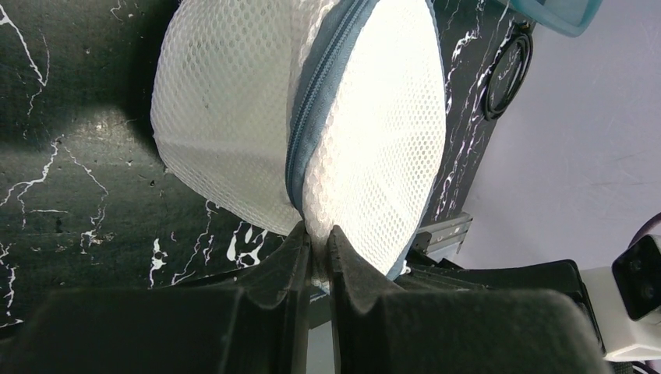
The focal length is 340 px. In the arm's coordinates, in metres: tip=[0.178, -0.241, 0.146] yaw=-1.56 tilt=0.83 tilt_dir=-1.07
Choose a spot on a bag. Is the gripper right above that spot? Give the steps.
Bag: at (299, 99)
Spot straight below the gripper: (290, 212)
Gap right in the picture ≈ -0.007 m (measured parallel to the ground, though from here the point appears right of the landing spot)
Gap up in the picture ≈ 0.059 m
Picture right, in the arm's axes = (cos(yaw), sin(yaw)) = (cos(-1.56), sin(-1.56)) = (0.011, -1.000)
Picture up, in the arm's axes = (-sin(yaw), cos(yaw)) = (1.000, 0.011)
Move = gap right × picture right + gap up × picture up = -0.007 × (0.011, -1.000) + 0.059 × (1.000, 0.011) = (0.059, 0.008) m
Goal = tip + move = (0.178, -0.241) + (0.059, 0.008) = (0.237, -0.233) m
Length of the move = √(0.059² + 0.008²) = 0.060 m
Lined up (within 0.02 m)? 0.060 ≥ 0.02, so no
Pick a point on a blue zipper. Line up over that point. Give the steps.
Blue zipper: at (334, 48)
Spot straight below the gripper: (290, 212)
Gap right in the picture ≈ 0.004 m
Gap up in the picture ≈ 0.075 m
Picture right, in the arm's axes = (cos(yaw), sin(yaw)) = (cos(-1.56), sin(-1.56)) = (0.011, -1.000)
Picture up, in the arm's axes = (-sin(yaw), cos(yaw)) = (1.000, 0.011)
Move = gap right × picture right + gap up × picture up = 0.004 × (0.011, -1.000) + 0.075 × (1.000, 0.011) = (0.075, -0.003) m
Goal = tip + move = (0.178, -0.241) + (0.075, -0.003) = (0.253, -0.244) m
Length of the move = √(0.075² + (-0.003)²) = 0.075 m
Already lined up (within 0.02 m)? 0.075 ≥ 0.02, so no
